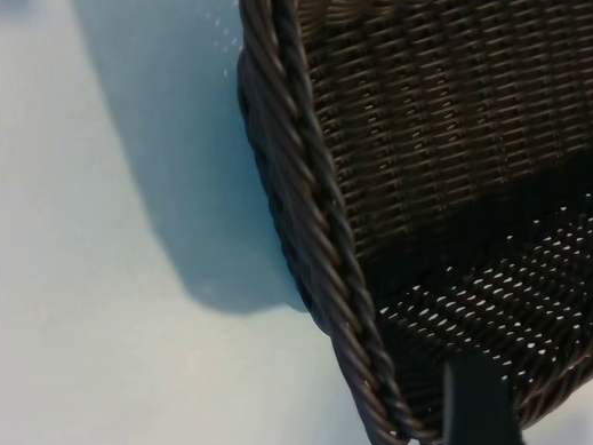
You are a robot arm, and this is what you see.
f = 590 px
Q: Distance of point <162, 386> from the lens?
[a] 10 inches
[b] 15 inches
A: a
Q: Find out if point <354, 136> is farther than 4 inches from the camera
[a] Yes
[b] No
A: a
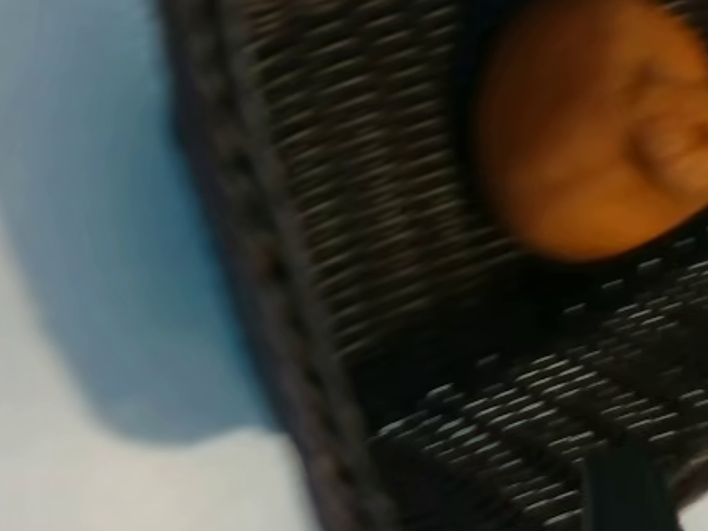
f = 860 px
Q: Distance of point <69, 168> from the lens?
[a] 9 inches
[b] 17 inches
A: a
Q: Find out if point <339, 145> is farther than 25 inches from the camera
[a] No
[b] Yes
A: a
